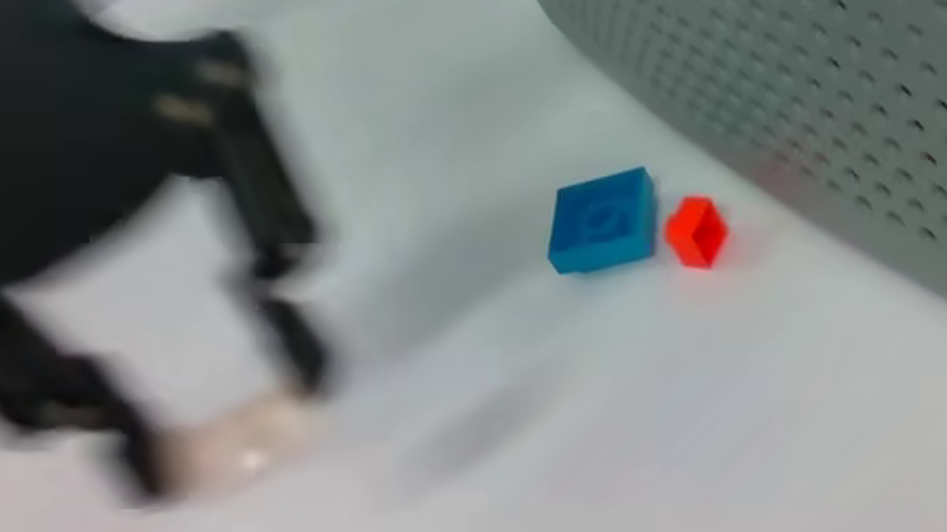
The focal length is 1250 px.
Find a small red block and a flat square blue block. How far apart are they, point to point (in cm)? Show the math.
Small red block: at (698, 233), depth ≈ 37.2 cm
Flat square blue block: at (603, 221), depth ≈ 39.7 cm
Difference across the image ≈ 2.7 cm
Depth difference = 39.7 - 37.2 = 2.5 cm
Straight-line distance = sqrt(difference across the image^2 + depth difference^2) = sqrt(2.7^2 + 2.5^2) = 3.7 cm
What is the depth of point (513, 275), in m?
0.414
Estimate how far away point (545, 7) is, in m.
0.479
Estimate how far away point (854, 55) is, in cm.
26.6
